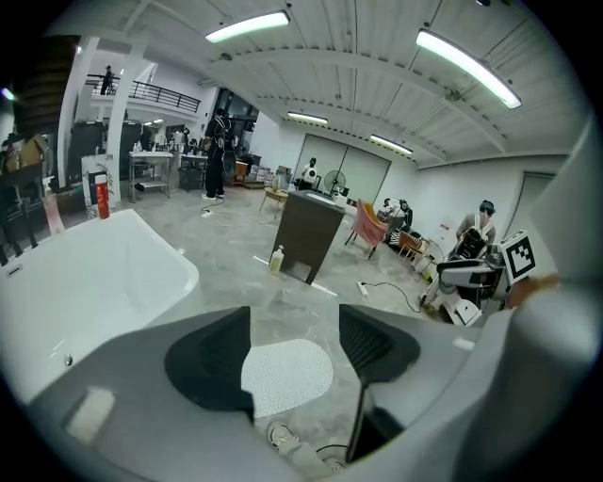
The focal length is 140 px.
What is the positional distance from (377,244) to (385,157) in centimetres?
358.2

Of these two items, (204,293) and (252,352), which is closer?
(252,352)

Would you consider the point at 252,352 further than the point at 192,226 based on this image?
No

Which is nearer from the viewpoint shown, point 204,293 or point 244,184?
point 204,293

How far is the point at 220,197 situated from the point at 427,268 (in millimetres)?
4554

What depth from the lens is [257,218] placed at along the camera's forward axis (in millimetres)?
2381

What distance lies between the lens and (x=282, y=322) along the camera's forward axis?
0.903m

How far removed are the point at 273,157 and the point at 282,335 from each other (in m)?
5.256

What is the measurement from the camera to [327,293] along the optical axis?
130.1cm

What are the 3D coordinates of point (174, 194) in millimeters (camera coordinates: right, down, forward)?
(-2438, -878, 2247)

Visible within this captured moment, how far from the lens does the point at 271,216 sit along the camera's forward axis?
2706mm

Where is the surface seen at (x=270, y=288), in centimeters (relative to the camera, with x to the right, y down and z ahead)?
(-22.3, 42.6, 115.4)

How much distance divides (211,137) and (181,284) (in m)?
2.839

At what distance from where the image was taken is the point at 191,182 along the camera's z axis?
2.760 m

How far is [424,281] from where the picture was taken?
218.3cm

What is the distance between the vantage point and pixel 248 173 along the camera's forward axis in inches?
195.82

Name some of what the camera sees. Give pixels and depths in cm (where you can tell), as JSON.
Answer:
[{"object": "bath mat", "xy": [287, 380]}, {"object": "dark cabinet", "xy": [307, 235], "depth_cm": 116.2}]

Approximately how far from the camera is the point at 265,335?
2.571 ft
